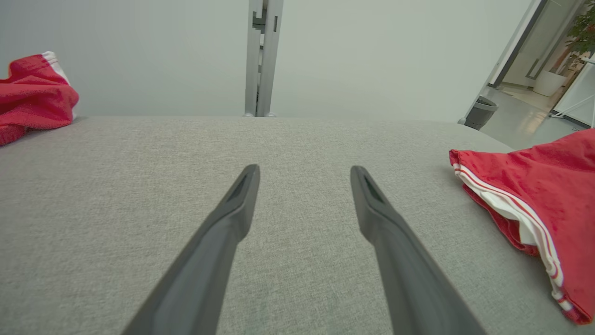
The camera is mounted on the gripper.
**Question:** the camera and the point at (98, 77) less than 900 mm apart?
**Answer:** Yes.

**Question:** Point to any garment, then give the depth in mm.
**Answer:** (534, 195), 251 mm

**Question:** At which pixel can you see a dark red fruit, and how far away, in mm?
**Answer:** I don't see the dark red fruit anywhere in the frame.

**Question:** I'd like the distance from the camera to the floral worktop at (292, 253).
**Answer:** This photo doesn't show any floral worktop.

